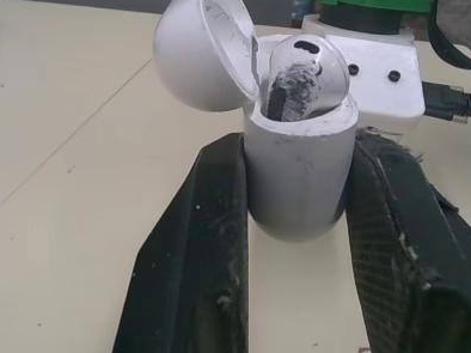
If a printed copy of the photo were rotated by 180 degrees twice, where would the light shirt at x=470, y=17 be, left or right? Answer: Right
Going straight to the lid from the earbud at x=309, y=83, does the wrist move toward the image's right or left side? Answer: Left
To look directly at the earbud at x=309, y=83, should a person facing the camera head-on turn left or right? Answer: Left
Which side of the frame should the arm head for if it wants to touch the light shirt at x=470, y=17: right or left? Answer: Right
